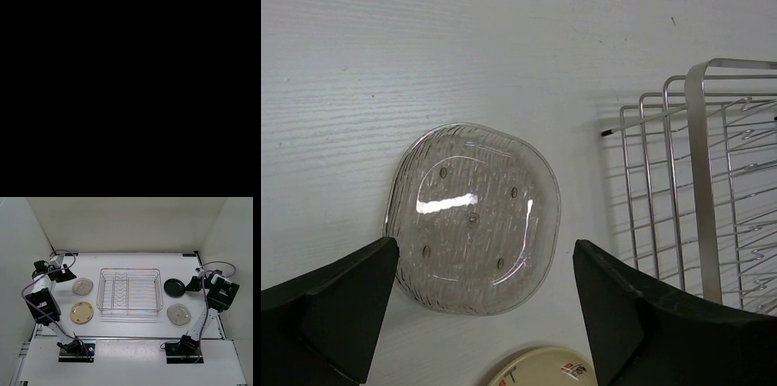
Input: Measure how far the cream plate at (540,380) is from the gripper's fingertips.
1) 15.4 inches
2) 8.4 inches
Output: 2
